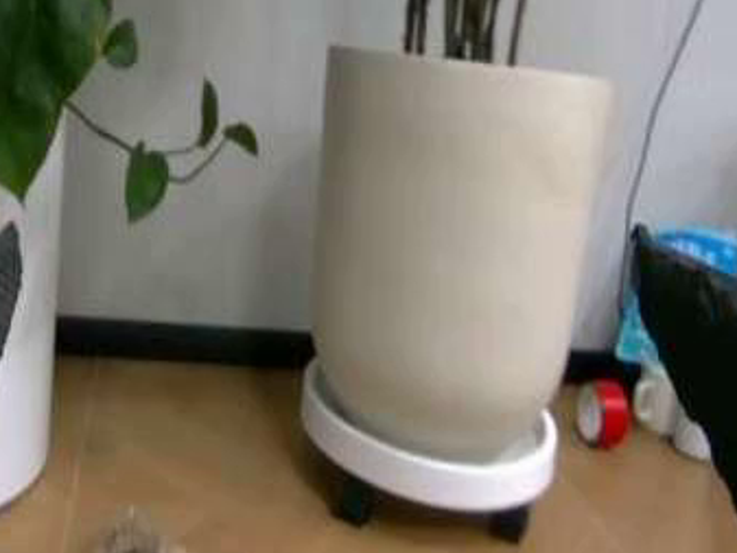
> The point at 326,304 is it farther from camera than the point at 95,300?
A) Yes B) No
B
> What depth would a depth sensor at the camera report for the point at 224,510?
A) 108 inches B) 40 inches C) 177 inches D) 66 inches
B
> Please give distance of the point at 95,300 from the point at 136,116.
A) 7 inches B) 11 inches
B
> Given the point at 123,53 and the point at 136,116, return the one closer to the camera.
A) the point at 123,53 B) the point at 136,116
A
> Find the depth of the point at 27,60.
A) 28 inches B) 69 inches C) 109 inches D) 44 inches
A
